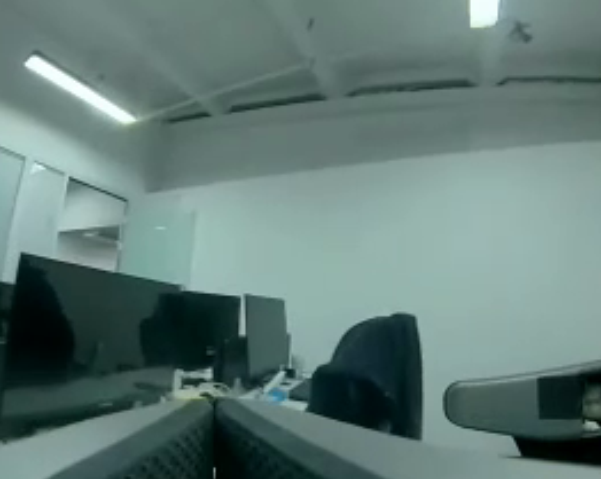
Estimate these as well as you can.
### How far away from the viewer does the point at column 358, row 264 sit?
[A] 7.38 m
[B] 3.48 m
[B]

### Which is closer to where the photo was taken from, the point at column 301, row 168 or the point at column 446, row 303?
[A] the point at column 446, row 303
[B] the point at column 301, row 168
[A]

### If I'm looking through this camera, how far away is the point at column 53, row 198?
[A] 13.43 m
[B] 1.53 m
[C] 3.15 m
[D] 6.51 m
[C]

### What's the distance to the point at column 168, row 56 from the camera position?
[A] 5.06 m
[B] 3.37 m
[B]

